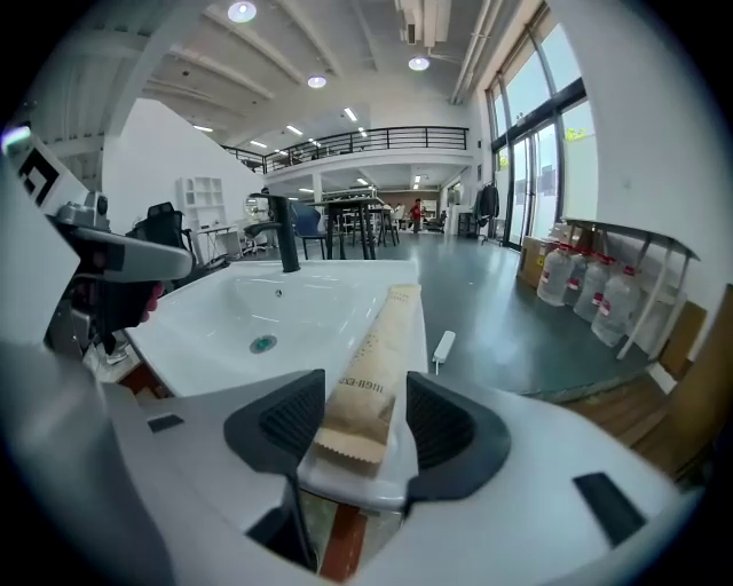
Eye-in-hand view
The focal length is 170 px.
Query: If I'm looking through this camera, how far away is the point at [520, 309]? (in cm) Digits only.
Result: 106.9
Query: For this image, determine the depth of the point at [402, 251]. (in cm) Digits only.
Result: 287.6
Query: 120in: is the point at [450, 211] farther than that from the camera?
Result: Yes
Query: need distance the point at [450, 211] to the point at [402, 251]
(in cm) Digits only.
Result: 371.7
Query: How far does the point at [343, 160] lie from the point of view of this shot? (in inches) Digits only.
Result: 196.7
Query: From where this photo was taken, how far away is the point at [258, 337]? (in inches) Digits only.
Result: 12.8
